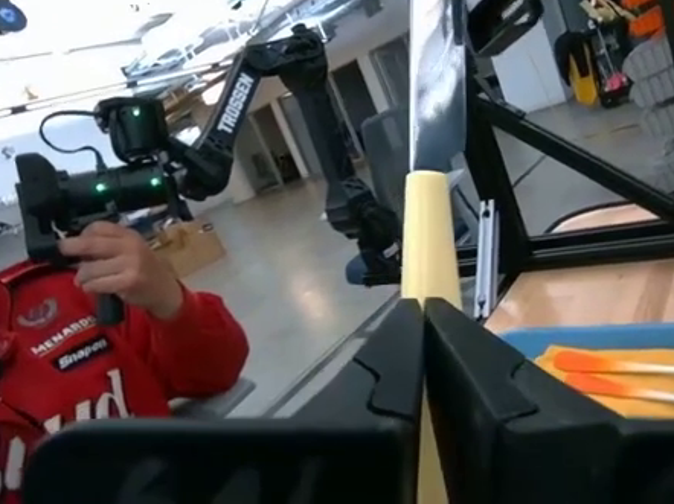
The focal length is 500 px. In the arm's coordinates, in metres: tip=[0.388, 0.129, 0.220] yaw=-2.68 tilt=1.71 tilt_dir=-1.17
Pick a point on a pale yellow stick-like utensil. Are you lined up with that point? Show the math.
Pale yellow stick-like utensil: pixel (429, 245)
Where the gripper would land if lowered straight down: (418, 317)
Gap right in the picture ≈ 0.008 m
Gap up in the picture ≈ 0.004 m
Picture right, in the arm's axes = (cos(yaw), sin(yaw)) = (cos(-2.68), sin(-2.68)) = (-0.895, -0.445)
Picture up, in the arm's axes = (-sin(yaw), cos(yaw)) = (0.445, -0.895)
Move = gap right * picture right + gap up * picture up = 0.008 * (-0.895, -0.445) + 0.004 * (0.445, -0.895) = (-0.005, -0.007) m
Goal = tip + move = (0.388, 0.129) + (-0.005, -0.007) = (0.383, 0.122) m
Length of the move = sqrt((-0.005)^2 + (-0.007)^2) = 0.009 m
Lined up (within 0.02 m)? 0.009 < 0.02, so yes
